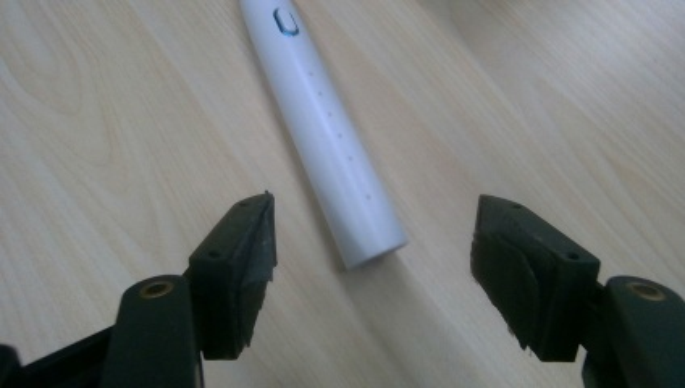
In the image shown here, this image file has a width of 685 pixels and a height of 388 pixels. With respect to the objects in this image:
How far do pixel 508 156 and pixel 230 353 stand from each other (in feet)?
0.490

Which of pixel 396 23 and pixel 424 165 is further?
pixel 396 23

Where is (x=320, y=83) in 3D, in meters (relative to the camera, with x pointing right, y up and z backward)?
(-0.009, 0.046, -0.145)

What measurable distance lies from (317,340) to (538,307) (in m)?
0.090

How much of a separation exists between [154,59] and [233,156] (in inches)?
2.57

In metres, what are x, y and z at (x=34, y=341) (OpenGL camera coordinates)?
(-0.115, -0.056, -0.131)

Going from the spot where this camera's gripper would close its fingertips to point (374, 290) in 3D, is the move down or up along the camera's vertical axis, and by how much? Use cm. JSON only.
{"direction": "down", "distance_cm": 3.3}

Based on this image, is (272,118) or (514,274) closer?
(514,274)

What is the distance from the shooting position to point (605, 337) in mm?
63

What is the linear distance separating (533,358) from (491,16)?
171mm

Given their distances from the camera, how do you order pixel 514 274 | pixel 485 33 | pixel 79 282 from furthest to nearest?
pixel 485 33
pixel 79 282
pixel 514 274

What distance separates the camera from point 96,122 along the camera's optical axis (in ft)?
0.517

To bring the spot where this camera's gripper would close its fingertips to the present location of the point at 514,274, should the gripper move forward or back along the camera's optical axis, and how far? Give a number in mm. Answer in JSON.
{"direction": "back", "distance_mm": 33}

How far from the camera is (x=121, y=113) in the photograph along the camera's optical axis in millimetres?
160

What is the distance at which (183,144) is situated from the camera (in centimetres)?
15.8

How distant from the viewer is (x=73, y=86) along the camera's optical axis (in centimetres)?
16.2

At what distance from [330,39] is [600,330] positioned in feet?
0.538

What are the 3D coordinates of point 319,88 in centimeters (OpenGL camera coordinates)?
(-0.9, 4.3, -14.4)

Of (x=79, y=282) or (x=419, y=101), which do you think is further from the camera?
(x=419, y=101)

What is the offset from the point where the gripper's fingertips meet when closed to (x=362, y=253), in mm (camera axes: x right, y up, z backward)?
(-1, -15, -18)

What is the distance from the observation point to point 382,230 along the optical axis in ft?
0.428

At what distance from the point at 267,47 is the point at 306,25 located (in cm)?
4.1

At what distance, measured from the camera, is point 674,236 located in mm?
162

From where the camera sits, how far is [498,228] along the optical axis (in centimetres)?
8.7

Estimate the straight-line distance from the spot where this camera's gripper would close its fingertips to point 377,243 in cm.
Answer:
2.1

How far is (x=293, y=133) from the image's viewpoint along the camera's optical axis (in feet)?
0.484

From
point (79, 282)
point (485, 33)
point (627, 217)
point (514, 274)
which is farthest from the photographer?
point (485, 33)
